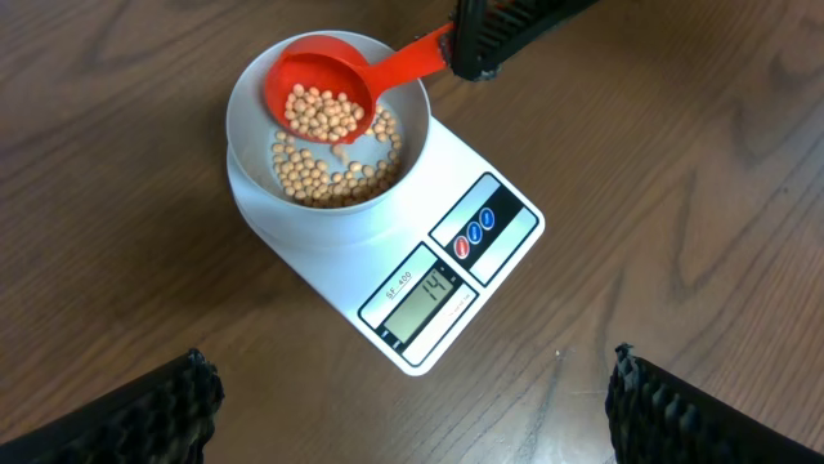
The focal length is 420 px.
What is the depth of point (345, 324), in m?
0.297
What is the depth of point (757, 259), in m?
0.332
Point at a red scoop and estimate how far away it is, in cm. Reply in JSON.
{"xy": [322, 63], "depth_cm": 24.3}
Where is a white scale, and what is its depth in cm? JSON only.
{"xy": [407, 258], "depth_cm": 29.1}
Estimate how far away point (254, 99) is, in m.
0.261
